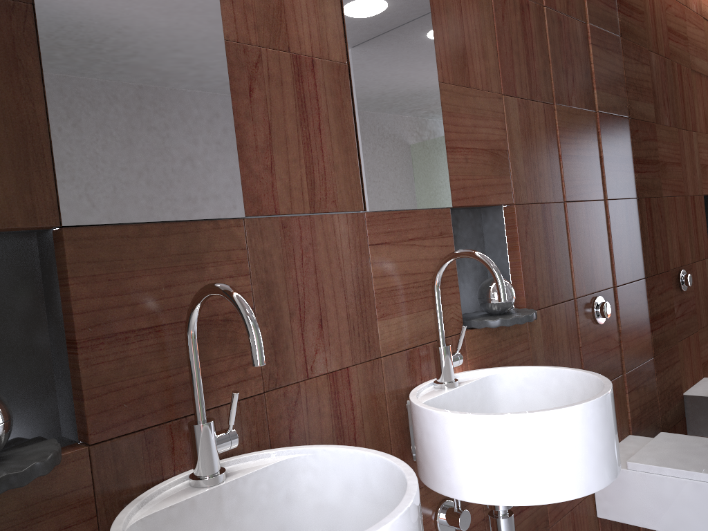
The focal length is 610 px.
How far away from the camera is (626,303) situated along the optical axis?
2272mm

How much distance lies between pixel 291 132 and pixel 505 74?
0.87m

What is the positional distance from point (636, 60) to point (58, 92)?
86.7 inches

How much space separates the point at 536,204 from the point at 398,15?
0.73 meters

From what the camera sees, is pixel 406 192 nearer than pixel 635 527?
Yes

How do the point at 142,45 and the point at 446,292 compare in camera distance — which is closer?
the point at 142,45

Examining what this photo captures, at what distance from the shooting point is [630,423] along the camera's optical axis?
223cm

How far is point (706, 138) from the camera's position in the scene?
88.1 inches

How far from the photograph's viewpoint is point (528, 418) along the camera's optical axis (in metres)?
1.09

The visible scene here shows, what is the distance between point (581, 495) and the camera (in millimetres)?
1105

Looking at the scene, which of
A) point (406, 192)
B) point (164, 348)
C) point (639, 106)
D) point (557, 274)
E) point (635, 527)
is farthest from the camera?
point (639, 106)

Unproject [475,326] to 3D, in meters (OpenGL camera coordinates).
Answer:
(0.31, -0.16, -1.58)

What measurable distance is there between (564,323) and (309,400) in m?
1.07

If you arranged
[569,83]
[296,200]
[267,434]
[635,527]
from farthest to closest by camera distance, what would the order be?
[635,527]
[569,83]
[296,200]
[267,434]

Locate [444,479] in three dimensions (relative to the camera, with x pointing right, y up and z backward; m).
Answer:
(0.17, -0.41, -1.18)

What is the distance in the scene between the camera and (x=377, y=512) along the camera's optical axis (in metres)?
0.98

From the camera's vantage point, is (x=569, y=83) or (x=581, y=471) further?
(x=569, y=83)

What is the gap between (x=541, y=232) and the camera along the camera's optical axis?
1872 mm

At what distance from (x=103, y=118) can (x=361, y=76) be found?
604mm

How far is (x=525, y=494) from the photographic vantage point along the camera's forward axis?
110cm

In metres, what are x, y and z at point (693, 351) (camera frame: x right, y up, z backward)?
(1.29, -0.33, -2.33)

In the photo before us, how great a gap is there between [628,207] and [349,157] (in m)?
1.49

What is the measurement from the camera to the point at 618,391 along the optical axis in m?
2.19
